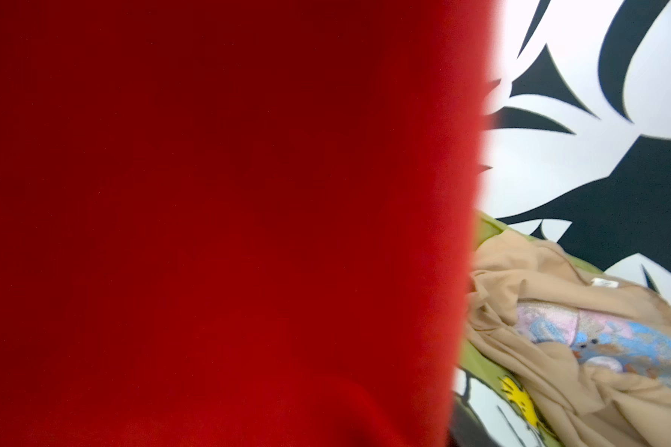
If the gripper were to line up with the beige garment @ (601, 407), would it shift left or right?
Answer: I'd say right.
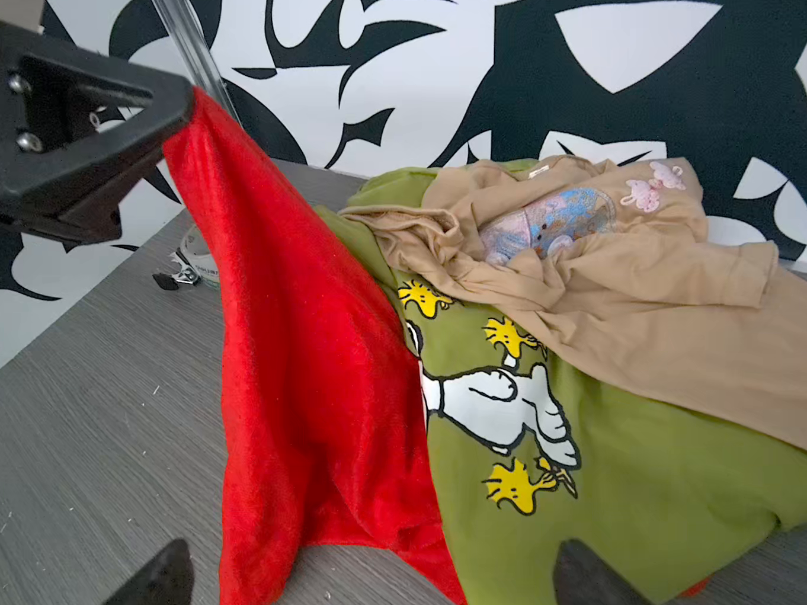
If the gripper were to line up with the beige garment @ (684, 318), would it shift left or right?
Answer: I'd say right.
